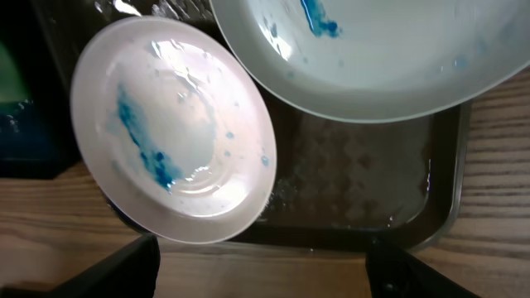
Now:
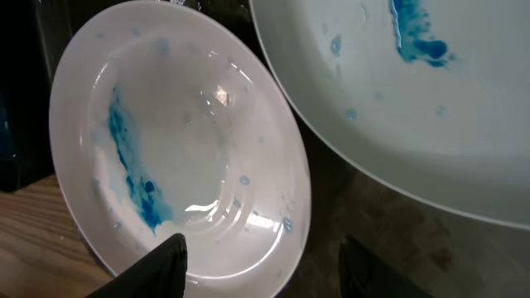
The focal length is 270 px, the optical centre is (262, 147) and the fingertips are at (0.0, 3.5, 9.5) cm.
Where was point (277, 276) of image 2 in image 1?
[263, 197]
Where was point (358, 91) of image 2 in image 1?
[292, 59]
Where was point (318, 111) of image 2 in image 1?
[269, 76]
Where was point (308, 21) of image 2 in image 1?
[253, 17]
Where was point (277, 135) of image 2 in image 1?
[246, 98]
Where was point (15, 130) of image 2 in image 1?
[48, 131]
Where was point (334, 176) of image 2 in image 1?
[289, 120]
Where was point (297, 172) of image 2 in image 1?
[264, 122]
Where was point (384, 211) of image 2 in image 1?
[325, 137]
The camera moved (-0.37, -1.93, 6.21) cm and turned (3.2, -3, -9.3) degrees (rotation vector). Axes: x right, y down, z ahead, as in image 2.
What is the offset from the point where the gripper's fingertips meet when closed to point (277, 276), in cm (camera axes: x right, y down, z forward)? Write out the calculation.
Same point in image 1: (263, 197)
Lens distortion: small
Without the rotation = (263, 197) rotated by (-3.2, 3, 9.3) degrees = (268, 213)
Parallax in y = 213 − 276 = -63 px
Pixels from centre = 213 − 147 = 66 px
Depth = (focal length × move down − pixels from centre × move ahead) ÷ parallax = (270 × (-1.93) − 66 × 6.21) ÷ (-63) = (-521.1 − 409.86) ÷ (-63) = -930.96 ÷ (-63) = 14.8 cm
Right of the camera = (x − centre x) × depth ÷ focal length = (277 − 262) × 14.8 ÷ 270 = 0.8 cm
Down from the camera = (y − centre y) × depth ÷ focal length = (276 − 147) × 14.8 ÷ 270 = 7.1 cm
Offset = (right, down, depth) − fingertips = (0.8, 7.1, 14.8) − (0.0, 3.5, 9.5) = (0.8, 3.6, 5.3) cm
Is that point where the fingertips would close? no
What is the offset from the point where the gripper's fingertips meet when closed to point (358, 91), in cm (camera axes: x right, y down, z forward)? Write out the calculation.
Same point in image 1: (292, 59)
Lens distortion: small
Without the rotation = (292, 59) rotated by (-3.2, 3, 9.3) degrees = (318, 82)
Parallax in x = 318 − 358 = -40 px
Pixels from centre = 318 − 262 = 56 px
Depth = (focal length × move right − pixels from centre × move ahead) ÷ parallax = (270 × (-0.37) − 56 × 6.21) ÷ (-40) = (-99.9 − 347.76) ÷ (-40) = -447.66 ÷ (-40) = 11.2 cm
Right of the camera = (x − centre x) × depth ÷ focal length = (358 − 262) × 11.2 ÷ 270 = 4.0 cm
Down from the camera = (y − centre y) × depth ÷ focal length = (91 − 147) × 11.2 ÷ 270 = -2.3 cm
Offset = (right, down, depth) − fingertips = (4.0, -2.3, 11.2) − (0.0, 3.5, 9.5) = (4.0, -5.8, 1.7) cm
Is that point where the fingertips would close? no
